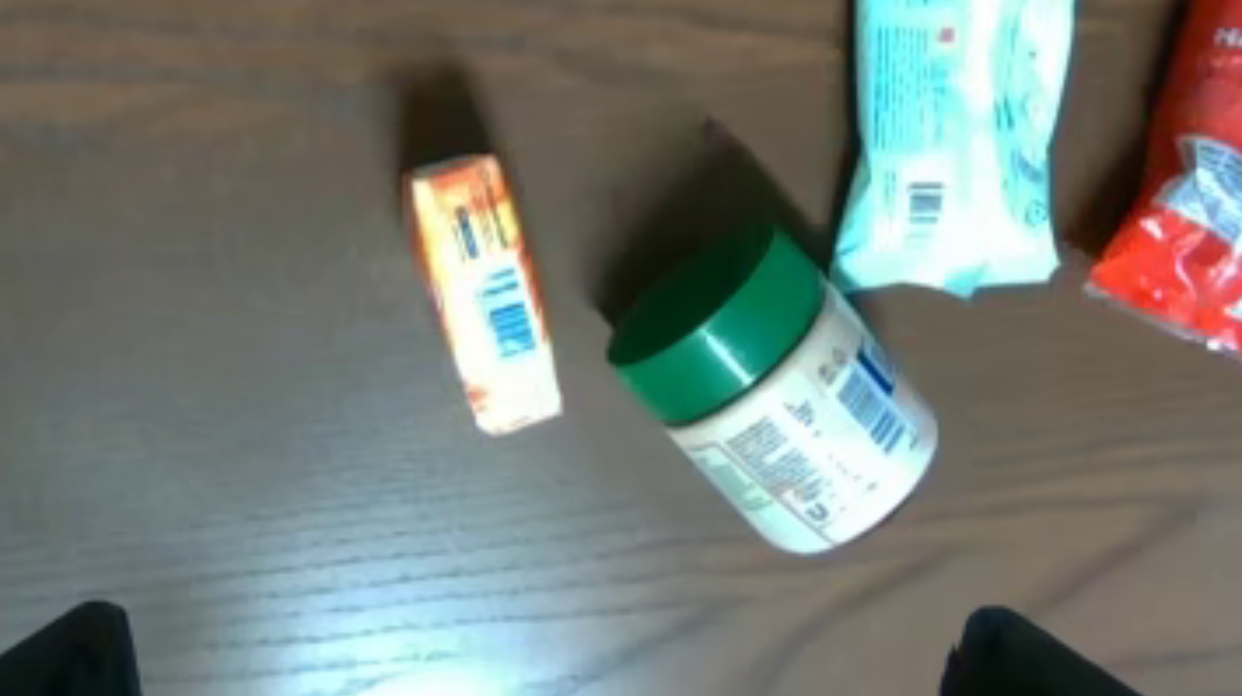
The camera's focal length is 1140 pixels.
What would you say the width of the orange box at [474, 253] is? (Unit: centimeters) Approximately 3 cm.
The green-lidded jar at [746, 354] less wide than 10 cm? Yes.
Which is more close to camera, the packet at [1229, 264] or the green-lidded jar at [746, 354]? The green-lidded jar.
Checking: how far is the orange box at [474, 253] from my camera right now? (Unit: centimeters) Approximately 31 cm.
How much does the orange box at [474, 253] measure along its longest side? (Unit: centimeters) Approximately 8 cm.
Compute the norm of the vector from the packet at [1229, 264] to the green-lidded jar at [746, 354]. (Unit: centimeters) Approximately 19 cm.
